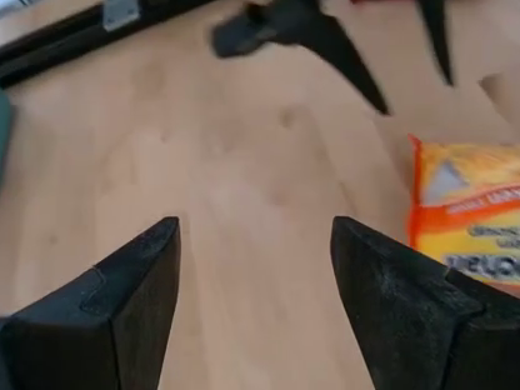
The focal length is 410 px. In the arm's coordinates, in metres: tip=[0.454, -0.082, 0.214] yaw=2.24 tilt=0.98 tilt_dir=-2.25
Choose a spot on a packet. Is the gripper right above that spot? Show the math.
Packet: pixel (515, 220)
Going straight down, the gripper lands at: (337, 363)
Gap right in the picture ≈ 0.125 m
Gap up in the picture ≈ 0.071 m
Picture right, in the arm's axes = (cos(yaw), sin(yaw)) = (cos(2.24), sin(2.24)) = (-0.620, 0.784)
Picture up, in the arm's axes = (-sin(yaw), cos(yaw)) = (-0.784, -0.620)
Move = gap right * picture right + gap up * picture up = 0.125 * (-0.620, 0.784) + 0.071 * (-0.784, -0.620) = (-0.133, 0.054) m
Target = tip + move = (0.454, -0.082) + (-0.133, 0.054) = (0.321, -0.028) m
Length of the move = sqrt((-0.133)^2 + 0.054^2) = 0.144 m
Lined up (within 0.02 m)? 0.144 >= 0.02, so no
